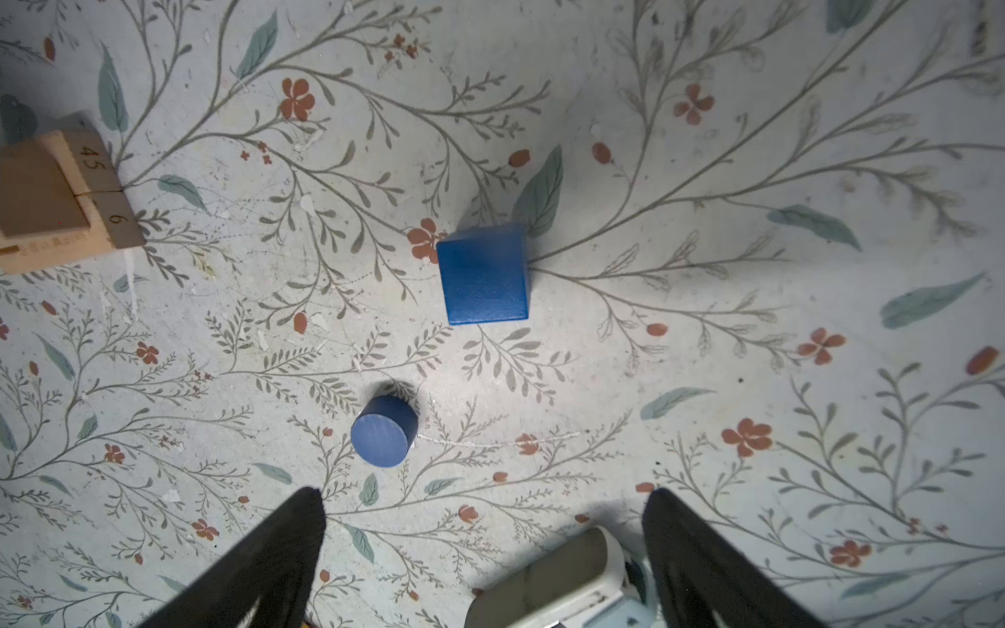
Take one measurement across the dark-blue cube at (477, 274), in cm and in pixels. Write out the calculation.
Actual span ≈ 3.1 cm
Endpoints: (441, 278), (527, 271)
Span in the image = sqrt((527 - 441)^2 + (278 - 271)^2) = 86 px
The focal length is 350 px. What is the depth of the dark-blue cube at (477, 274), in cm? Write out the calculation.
Distance from the camera = focal length * actual span / span in the image = 350 * 3.1 / 86 = 12.6 cm
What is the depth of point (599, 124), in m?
0.130
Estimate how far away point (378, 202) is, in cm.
15.3
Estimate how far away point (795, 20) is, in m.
0.113
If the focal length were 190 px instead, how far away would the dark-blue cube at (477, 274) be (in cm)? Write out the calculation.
Distance from the camera = focal length * actual span / span in the image = 190 * 3.1 / 86 = 6.8 cm
